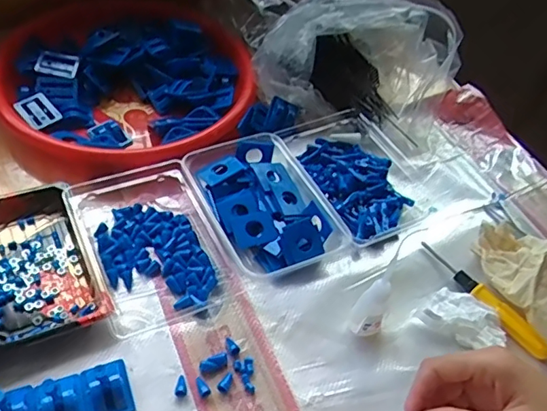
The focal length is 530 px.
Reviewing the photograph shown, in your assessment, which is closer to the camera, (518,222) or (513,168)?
(518,222)

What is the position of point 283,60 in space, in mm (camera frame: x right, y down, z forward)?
(11, -177, 651)

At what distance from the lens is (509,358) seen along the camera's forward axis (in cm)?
36.3

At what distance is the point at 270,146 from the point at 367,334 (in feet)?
0.738

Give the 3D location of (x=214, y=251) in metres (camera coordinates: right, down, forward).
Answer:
(-0.056, 0.043, 0.503)

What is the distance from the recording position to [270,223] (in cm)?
52.0

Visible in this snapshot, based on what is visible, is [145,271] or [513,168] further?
[513,168]

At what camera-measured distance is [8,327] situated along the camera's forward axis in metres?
0.436

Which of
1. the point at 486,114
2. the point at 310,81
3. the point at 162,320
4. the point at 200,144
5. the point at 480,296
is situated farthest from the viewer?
the point at 486,114

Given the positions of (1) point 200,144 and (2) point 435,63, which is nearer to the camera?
(1) point 200,144

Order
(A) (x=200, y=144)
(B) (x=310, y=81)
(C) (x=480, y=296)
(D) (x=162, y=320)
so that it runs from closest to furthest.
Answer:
(D) (x=162, y=320)
(C) (x=480, y=296)
(A) (x=200, y=144)
(B) (x=310, y=81)

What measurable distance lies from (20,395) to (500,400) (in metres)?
0.345

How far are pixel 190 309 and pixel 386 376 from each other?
0.577 ft

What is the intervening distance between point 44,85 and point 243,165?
0.866ft

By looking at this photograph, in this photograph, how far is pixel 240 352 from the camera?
449 mm

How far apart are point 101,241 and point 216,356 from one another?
0.530 feet

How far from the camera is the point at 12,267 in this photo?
1.554 ft

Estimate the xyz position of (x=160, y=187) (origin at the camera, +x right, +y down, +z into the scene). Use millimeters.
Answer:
(-118, -19, 550)

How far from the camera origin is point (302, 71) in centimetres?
64.7

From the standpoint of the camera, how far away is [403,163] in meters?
0.597

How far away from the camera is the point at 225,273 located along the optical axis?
0.495 metres

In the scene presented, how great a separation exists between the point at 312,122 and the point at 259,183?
154 mm

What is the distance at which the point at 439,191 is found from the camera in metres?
0.621
